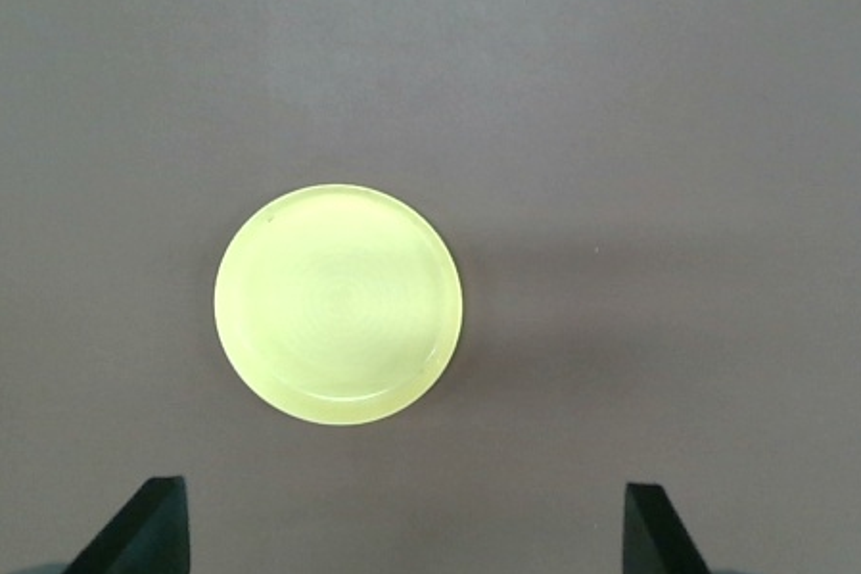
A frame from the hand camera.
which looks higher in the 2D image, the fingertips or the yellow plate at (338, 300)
The yellow plate at (338, 300) is higher in the 2D image.
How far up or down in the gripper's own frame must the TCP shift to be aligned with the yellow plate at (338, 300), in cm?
The gripper should go 4.4 centimeters down.
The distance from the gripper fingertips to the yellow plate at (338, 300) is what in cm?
The yellow plate is 41.8 centimeters away.
